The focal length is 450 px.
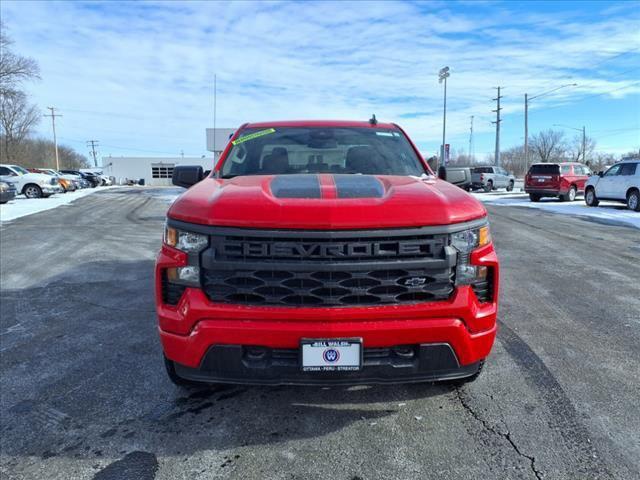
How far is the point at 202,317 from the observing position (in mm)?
2314

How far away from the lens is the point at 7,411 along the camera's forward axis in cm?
277

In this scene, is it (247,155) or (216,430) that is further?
(247,155)

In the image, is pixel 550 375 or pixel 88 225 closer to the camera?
pixel 550 375

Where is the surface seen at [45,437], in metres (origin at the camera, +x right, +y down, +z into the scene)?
(-1.53, 1.10, 2.50)

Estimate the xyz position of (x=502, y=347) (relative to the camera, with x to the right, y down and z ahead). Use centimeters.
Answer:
(152, 89, 371)

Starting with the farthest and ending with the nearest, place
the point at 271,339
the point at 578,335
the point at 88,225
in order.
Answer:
the point at 88,225 → the point at 578,335 → the point at 271,339

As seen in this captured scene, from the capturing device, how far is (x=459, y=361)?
2.37 meters

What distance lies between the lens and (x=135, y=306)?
4910mm

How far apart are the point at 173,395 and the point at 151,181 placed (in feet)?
249

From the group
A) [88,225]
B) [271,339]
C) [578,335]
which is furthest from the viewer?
[88,225]

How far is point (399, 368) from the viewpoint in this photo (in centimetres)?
231

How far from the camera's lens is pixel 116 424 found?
8.60 ft

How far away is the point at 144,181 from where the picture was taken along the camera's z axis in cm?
7044

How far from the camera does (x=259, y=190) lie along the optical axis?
259 cm

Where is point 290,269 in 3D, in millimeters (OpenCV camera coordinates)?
(-149, 149, 2254)

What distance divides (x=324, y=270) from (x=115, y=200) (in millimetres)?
23996

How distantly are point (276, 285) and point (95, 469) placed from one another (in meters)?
1.28

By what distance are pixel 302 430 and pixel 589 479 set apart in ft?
4.75

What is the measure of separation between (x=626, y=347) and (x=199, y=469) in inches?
139

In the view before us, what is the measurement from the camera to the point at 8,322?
4.43 m

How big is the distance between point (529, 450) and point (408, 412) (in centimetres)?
68

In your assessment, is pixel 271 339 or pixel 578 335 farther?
pixel 578 335
